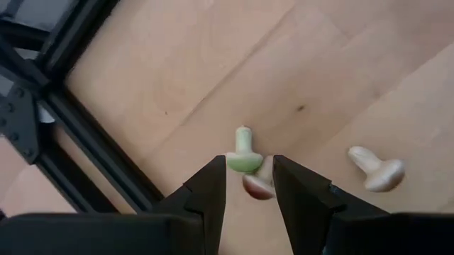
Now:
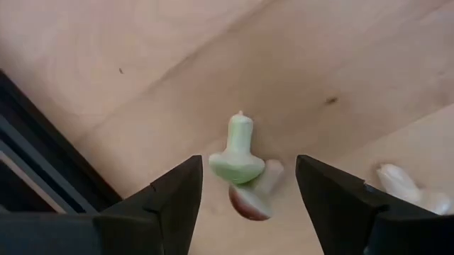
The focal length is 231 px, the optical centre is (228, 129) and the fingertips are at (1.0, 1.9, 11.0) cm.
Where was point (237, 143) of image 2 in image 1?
[243, 145]
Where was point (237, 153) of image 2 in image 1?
[242, 151]
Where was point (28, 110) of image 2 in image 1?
[114, 146]
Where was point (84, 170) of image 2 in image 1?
[145, 181]
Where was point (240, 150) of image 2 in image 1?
[244, 149]
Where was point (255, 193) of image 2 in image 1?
[258, 178]
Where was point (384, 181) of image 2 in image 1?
[354, 158]
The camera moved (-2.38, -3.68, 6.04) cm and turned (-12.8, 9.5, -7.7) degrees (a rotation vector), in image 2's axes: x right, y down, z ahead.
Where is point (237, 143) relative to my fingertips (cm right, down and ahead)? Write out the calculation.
In image 1: (243, 145)
Lens distortion: small
Without the rotation = (243, 145) rotated by (12.8, -9.5, 7.7) degrees = (206, 92)
Parallax in y = 92 - 143 = -51 px
Pixels from centre = 92 - 129 = -37 px
Depth = (focal length * move down - pixels from centre * move ahead) / parallax = (231 * (-3.68) - (-37) * 6.04) / (-51) = (-850.08 - (-223.48)) / (-51) = -626.6 / (-51) = 12.3 cm
Right of the camera = (x - centre x) * depth / focal length = (237 - 228) * 12.3 / 231 = 0.5 cm
Down from the camera = (y - centre y) * depth / focal length = (143 - 129) * 12.3 / 231 = 0.7 cm
From the fingertips = (right, down, depth) - fingertips = (0.5, 0.7, 12.3) - (1.0, 1.9, 11.0) = (-0.5, -1.2, 1.3) cm
Would the fingertips close on that exact spot? no
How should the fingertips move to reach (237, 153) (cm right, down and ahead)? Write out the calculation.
In image 1: (242, 151)
Lens distortion: small
Without the rotation = (242, 151) rotated by (12.8, -9.5, 7.7) degrees = (204, 98)
Parallax in y = 98 - 153 = -55 px
Pixels from centre = 98 - 129 = -31 px
Depth = (focal length * move down - pixels from centre * move ahead) / parallax = (231 * (-3.68) - (-31) * 6.04) / (-55) = (-850.08 - (-187.24)) / (-55) = -662.84 / (-55) = 12.1 cm
Right of the camera = (x - centre x) * depth / focal length = (237 - 228) * 12.1 / 231 = 0.5 cm
Down from the camera = (y - centre y) * depth / focal length = (153 - 129) * 12.1 / 231 = 1.3 cm
From the fingertips = (right, down, depth) - fingertips = (0.5, 1.3, 12.1) - (1.0, 1.9, 11.0) = (-0.5, -0.6, 1.1) cm
Would the fingertips close on that exact spot? maybe
